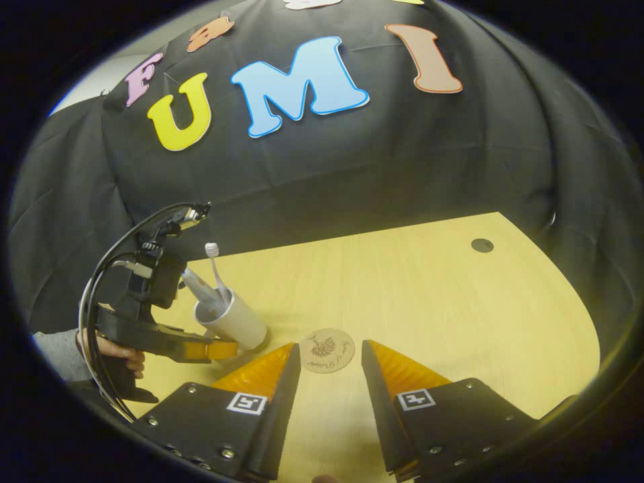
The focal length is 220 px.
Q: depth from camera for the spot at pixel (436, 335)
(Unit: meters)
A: 0.259 meters.
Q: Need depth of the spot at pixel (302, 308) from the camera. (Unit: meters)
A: 0.395 meters.
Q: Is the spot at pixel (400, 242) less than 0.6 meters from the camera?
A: Yep.
